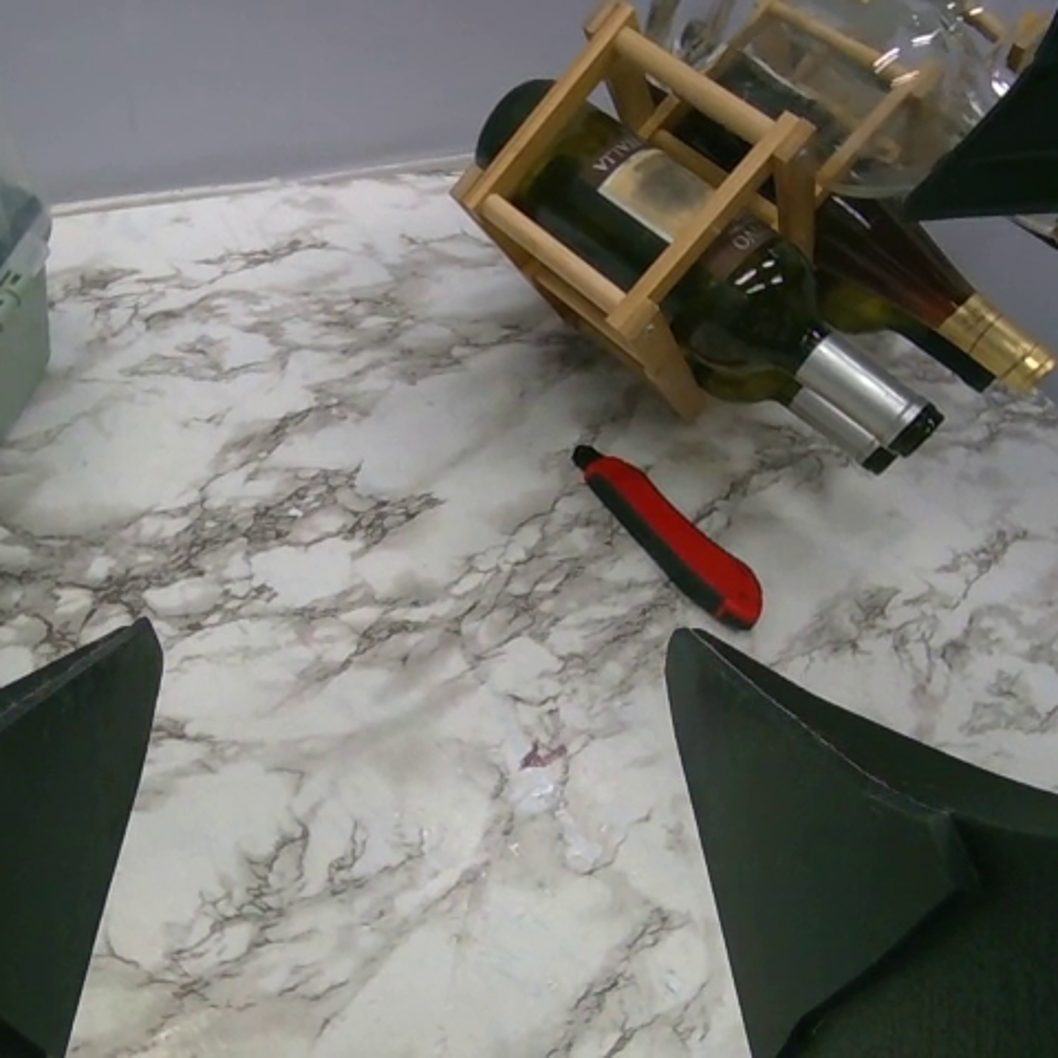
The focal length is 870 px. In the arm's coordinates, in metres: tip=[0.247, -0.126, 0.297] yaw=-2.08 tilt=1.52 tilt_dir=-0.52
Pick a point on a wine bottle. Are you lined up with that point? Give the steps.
Wine bottle: pixel (739, 309)
Going straight down, the gripper lands at: (315, 976)
Gap right in the image: about 0.178 m
Gap up in the image: about 0.279 m
Image right, in the arm's axes = (cos(yaw), sin(yaw)) = (cos(-2.08), sin(-2.08)) = (-0.487, -0.873)
Image up, in the arm's axes = (-sin(yaw), cos(yaw)) = (0.873, -0.487)
Move = gap right * image right + gap up * image up = 0.178 * (-0.487, -0.873) + 0.279 * (0.873, -0.487) = (0.157, -0.291) m
Target = tip + move = (0.247, -0.126) + (0.157, -0.291) = (0.404, -0.417) m
Distance to move = sqrt(0.157^2 + (-0.291)^2) = 0.331 m
Lined up (within 0.02 m)? 0.331 >= 0.02, so no
